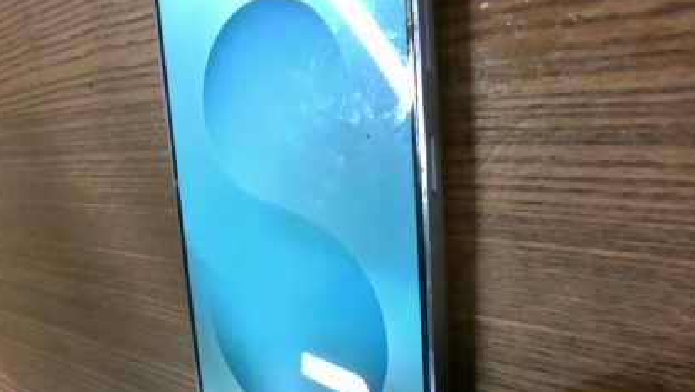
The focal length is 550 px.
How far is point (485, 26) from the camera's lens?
0.318ft

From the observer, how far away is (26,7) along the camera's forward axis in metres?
0.177

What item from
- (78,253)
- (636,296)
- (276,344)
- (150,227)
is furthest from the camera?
(78,253)

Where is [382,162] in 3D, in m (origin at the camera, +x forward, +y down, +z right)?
(0.101, -0.006, 0.006)

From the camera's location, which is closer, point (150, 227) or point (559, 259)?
point (559, 259)

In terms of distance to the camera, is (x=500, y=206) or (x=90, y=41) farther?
(x=90, y=41)

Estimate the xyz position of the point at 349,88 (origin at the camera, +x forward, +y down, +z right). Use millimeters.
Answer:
(103, -20, 0)

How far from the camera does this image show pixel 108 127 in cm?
15.9

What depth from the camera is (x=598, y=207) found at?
9.1 centimetres

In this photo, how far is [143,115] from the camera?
150mm

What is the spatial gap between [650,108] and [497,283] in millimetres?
36

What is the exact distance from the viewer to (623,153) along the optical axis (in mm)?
89

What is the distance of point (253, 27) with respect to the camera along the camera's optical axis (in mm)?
114

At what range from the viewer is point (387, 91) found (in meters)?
0.099

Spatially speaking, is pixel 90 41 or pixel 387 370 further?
pixel 90 41

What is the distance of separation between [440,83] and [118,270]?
119mm

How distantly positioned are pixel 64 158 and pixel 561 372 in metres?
0.160

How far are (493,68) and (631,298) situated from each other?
4.3cm

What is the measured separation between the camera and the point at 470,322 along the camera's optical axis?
105 mm

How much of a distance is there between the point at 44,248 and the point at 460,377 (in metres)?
0.160

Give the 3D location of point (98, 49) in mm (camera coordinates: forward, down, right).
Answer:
(157, -44, -74)

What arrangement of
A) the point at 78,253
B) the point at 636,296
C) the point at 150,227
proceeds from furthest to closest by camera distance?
the point at 78,253 → the point at 150,227 → the point at 636,296
